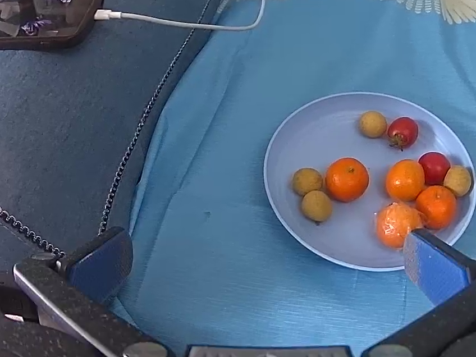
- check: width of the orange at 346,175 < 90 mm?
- yes
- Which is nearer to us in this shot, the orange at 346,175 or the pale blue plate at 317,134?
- the orange
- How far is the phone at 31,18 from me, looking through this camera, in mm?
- 310 mm
